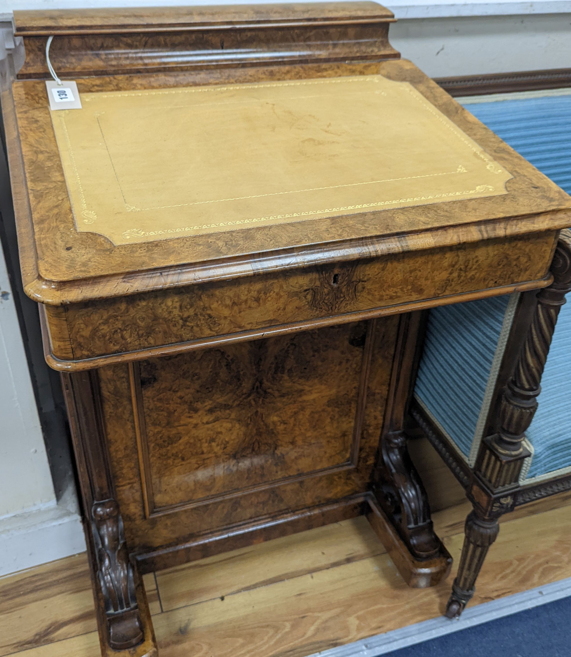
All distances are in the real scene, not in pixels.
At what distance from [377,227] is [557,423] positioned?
659mm

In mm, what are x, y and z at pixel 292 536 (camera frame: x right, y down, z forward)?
(19, 539, 1765)

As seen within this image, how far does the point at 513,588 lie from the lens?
5.42ft

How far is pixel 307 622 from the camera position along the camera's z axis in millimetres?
1563

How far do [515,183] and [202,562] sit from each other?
1.16m

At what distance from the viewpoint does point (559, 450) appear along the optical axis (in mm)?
1343

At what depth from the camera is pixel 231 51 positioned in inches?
52.0

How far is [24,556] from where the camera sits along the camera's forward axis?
5.45 ft

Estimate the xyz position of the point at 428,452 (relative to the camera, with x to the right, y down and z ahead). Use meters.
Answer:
(0.41, 0.36, 1.98)

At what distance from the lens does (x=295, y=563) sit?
1.69 m

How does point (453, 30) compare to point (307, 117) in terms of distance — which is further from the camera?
point (453, 30)

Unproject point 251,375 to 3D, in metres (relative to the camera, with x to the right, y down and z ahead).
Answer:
(-0.07, 0.10, 1.42)

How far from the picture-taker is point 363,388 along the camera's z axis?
1.54m

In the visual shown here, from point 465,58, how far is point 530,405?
883 mm

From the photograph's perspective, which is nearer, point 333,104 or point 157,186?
point 157,186

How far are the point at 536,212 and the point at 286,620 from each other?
1.07 meters

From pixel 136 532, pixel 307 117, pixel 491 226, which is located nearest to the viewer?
pixel 491 226

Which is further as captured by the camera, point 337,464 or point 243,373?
point 337,464

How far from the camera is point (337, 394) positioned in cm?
154

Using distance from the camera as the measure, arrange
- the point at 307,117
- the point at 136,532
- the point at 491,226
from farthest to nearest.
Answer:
the point at 136,532
the point at 307,117
the point at 491,226

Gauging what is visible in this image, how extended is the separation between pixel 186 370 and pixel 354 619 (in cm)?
72

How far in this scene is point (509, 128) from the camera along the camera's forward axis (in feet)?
5.07

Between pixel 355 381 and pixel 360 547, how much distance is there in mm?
487
